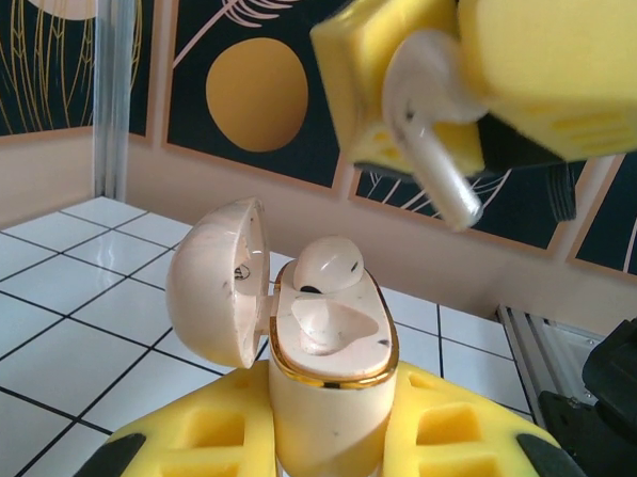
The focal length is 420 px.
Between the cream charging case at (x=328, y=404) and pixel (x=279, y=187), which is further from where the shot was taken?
Pixel (x=279, y=187)
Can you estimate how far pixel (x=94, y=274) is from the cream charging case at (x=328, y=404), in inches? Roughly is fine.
21 inches
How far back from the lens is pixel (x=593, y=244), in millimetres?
633 millimetres
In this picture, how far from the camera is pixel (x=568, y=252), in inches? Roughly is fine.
25 inches
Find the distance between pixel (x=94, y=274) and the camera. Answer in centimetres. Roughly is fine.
51 centimetres
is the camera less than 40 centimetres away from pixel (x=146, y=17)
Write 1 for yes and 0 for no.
0
